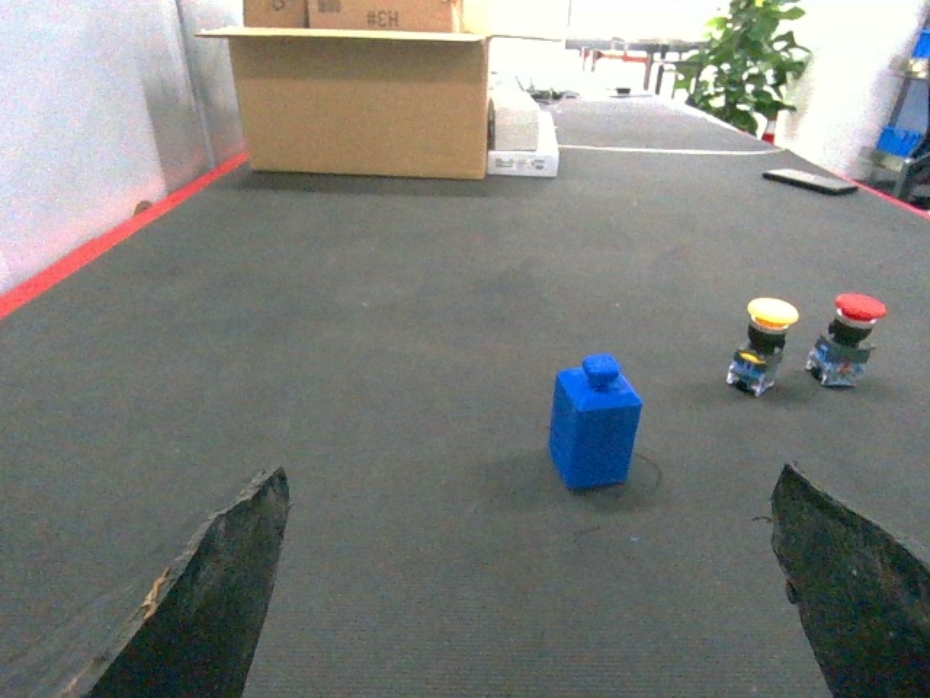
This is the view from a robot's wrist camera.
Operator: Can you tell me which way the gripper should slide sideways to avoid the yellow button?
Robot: left
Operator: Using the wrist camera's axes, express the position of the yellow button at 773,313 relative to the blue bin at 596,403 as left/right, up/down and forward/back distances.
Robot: right 16.5 cm, up 6.7 cm and forward 9.9 cm
